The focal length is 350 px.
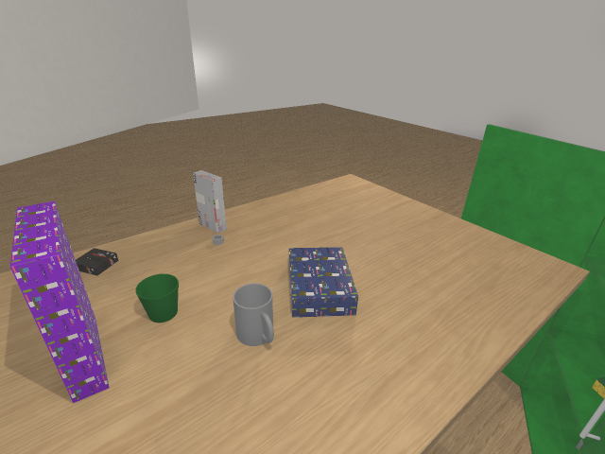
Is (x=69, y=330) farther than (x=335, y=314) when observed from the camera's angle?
No

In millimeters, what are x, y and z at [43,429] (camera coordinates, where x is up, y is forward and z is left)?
(-325, 563, 417)

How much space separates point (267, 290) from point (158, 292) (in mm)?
272

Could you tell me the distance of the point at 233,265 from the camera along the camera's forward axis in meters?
0.971

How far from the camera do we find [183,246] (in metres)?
1.048

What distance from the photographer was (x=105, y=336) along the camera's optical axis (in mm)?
737

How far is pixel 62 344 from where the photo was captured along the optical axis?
0.549m

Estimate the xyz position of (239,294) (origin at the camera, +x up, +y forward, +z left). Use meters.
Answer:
(-0.141, 0.733, 0.131)

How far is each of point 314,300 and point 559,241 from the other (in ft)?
2.948

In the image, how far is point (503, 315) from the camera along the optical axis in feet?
2.698

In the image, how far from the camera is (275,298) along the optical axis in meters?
0.855

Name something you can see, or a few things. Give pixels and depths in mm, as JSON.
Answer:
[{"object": "box", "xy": [58, 298], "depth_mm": 515}, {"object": "mug", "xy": [255, 317], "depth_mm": 686}]

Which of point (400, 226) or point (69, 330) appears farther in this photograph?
point (400, 226)

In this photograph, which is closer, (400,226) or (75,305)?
(75,305)

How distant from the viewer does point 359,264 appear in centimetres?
99.0

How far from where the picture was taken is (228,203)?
9.167 ft

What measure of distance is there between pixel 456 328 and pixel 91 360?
722mm

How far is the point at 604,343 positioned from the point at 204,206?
4.603 ft
